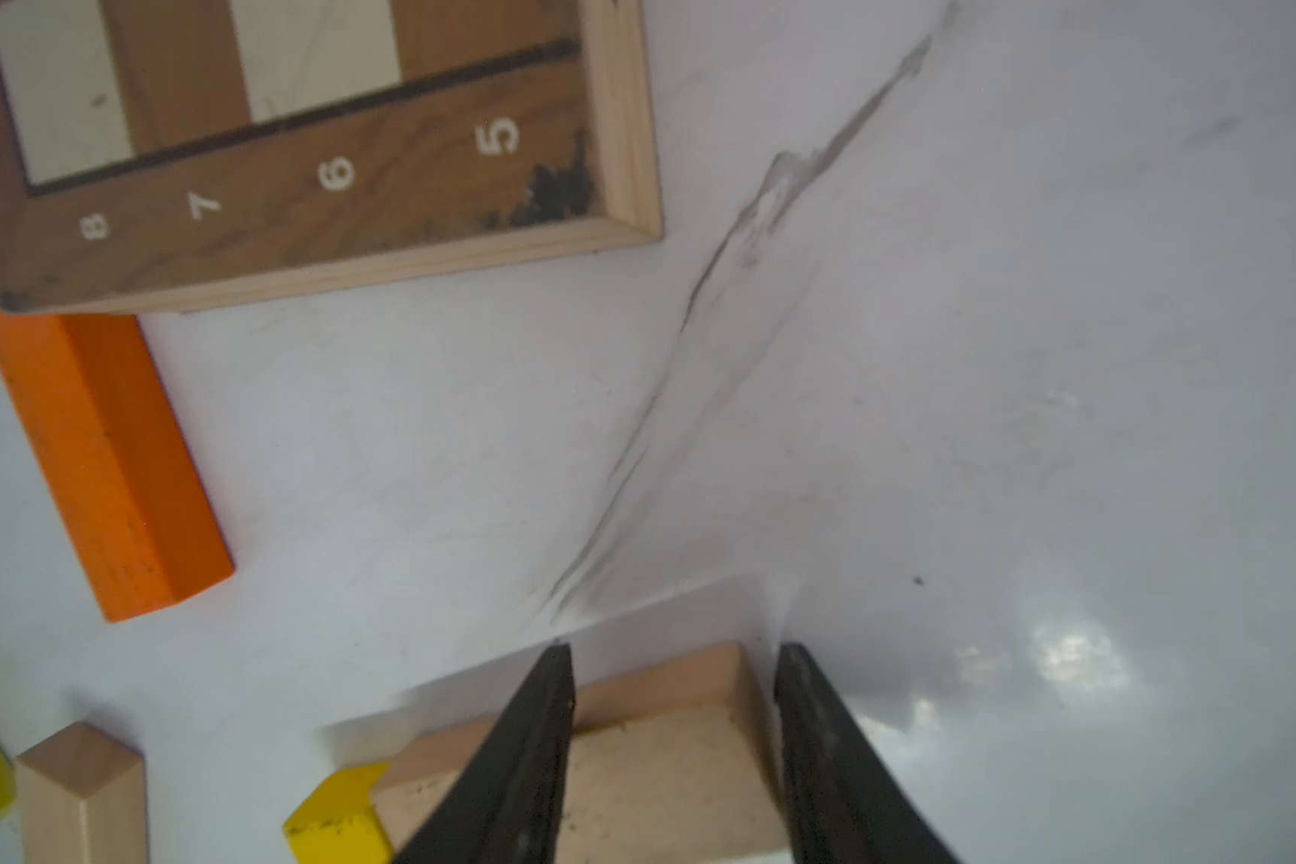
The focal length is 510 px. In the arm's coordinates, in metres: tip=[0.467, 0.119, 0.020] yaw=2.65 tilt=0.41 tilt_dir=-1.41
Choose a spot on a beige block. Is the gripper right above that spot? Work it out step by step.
Beige block: pixel (653, 775)
Spot straight below the gripper: (673, 681)
Gap right in the picture: about -0.001 m
Gap up in the picture: about -0.009 m
Picture right, in the arm's axes = (cos(yaw), sin(yaw)) = (cos(2.65), sin(2.65)) = (-0.882, 0.472)
Picture up, in the arm's axes = (-sin(yaw), cos(yaw)) = (-0.472, -0.882)
Move = gap right * picture right + gap up * picture up = -0.001 * (-0.882, 0.472) + (-0.009) * (-0.472, -0.882) = (0.005, 0.007) m
New position = tip + move = (0.467, 0.119) + (0.005, 0.007) = (0.472, 0.126) m
Length of the move = sqrt(0.005^2 + 0.007^2) = 0.009 m
Lined up (within 0.02 m)? 0.009 < 0.02, so yes
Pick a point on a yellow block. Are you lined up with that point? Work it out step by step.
Yellow block: pixel (340, 821)
Spot straight below the gripper: (673, 681)
Gap right in the picture: about -0.073 m
Gap up in the picture: about -0.040 m
Picture right, in the arm's axes = (cos(yaw), sin(yaw)) = (cos(2.65), sin(2.65)) = (-0.882, 0.472)
Picture up, in the arm's axes = (-sin(yaw), cos(yaw)) = (-0.472, -0.882)
Move = gap right * picture right + gap up * picture up = -0.073 * (-0.882, 0.472) + (-0.040) * (-0.472, -0.882) = (0.083, 0.001) m
New position = tip + move = (0.467, 0.119) + (0.083, 0.001) = (0.550, 0.120) m
Length of the move = sqrt(0.083^2 + 0.001^2) = 0.083 m
Lined up (within 0.02 m)? 0.083 >= 0.02, so no
